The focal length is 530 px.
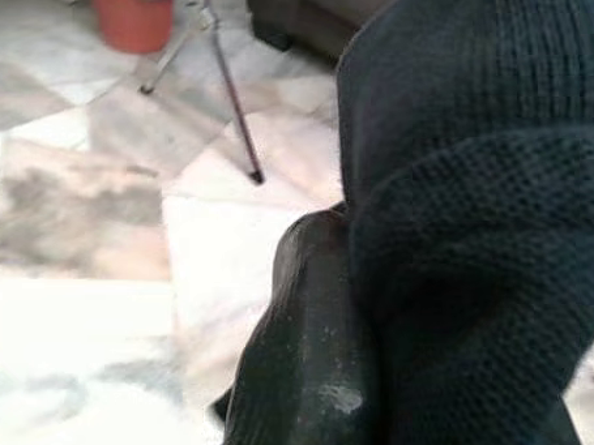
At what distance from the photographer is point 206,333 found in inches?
38.66

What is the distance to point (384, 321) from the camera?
6.1cm

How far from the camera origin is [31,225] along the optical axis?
107.3 cm

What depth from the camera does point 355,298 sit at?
64 mm

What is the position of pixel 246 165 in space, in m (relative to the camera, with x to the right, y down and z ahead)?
(-0.121, -0.141, 1.292)

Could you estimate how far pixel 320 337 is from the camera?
6.0 centimetres

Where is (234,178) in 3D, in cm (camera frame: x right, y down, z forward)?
(-14.5, -10.6, 125.7)

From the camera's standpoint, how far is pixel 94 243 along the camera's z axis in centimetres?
106.9

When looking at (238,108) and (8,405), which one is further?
(238,108)

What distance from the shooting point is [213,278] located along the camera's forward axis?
41.79 inches

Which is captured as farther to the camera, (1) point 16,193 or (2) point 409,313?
(1) point 16,193

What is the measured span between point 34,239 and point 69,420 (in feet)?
1.23

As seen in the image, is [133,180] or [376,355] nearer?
[376,355]

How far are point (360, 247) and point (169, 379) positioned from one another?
36.25 inches

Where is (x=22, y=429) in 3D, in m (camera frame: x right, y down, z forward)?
(-0.412, 0.313, 0.838)

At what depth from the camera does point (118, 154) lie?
124.1 cm

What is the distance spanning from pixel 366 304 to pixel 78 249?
1.08 metres

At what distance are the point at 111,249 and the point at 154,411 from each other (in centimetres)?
34.0

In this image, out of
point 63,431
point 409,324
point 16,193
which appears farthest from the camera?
point 16,193

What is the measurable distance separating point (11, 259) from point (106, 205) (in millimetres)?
204

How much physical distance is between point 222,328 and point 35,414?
0.32 metres

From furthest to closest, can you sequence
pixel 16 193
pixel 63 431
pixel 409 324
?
pixel 16 193 → pixel 63 431 → pixel 409 324

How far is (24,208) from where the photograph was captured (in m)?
1.10
